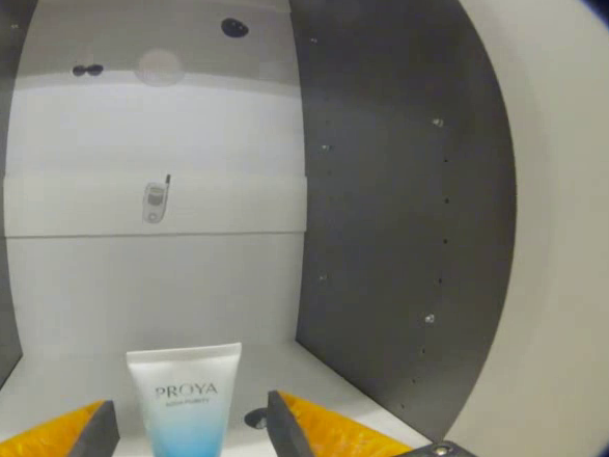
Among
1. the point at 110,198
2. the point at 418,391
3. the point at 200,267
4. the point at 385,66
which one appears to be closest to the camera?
the point at 418,391

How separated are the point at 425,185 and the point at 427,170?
0.01 m

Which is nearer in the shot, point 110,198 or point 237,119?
point 110,198

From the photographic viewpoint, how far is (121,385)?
0.28m

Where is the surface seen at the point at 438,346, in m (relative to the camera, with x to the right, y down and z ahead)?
(0.119, 0.103, 0.245)

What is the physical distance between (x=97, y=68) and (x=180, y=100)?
0.392 feet

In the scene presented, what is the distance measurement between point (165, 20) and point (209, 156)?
0.24 metres

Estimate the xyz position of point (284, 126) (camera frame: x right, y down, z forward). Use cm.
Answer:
(-1.9, -15.7, 43.4)

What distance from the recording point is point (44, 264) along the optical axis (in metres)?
0.28

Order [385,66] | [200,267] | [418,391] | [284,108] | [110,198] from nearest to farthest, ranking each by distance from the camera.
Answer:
[418,391]
[385,66]
[110,198]
[200,267]
[284,108]

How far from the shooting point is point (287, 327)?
0.45 m

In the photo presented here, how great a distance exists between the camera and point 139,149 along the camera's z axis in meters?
0.34

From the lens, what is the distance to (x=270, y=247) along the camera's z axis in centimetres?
42.8

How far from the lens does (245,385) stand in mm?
325

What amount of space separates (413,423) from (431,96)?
1.032 ft

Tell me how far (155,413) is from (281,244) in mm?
324

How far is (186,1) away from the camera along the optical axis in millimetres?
361

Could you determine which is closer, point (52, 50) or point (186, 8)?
point (52, 50)

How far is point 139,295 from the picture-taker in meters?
0.34

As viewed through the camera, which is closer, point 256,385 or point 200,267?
point 256,385

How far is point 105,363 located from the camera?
31.3cm

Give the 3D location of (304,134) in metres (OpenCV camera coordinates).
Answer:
(0.006, -0.144, 0.440)

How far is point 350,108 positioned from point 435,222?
0.17m
